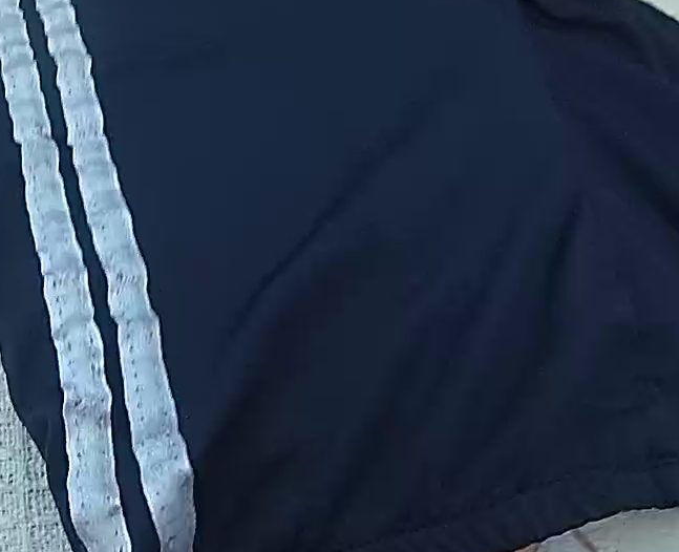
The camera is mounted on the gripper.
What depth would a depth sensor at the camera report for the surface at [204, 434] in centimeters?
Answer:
12.1 centimeters
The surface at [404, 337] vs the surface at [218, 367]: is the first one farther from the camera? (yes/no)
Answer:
Yes
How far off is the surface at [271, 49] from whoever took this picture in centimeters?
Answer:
17.9 centimeters
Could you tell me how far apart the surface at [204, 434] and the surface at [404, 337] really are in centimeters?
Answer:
5.8 centimeters
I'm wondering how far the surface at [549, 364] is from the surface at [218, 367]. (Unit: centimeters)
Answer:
8.9 centimeters
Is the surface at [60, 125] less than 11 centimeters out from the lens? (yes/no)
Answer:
No
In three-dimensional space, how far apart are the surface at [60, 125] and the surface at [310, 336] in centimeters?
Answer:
8.1 centimeters
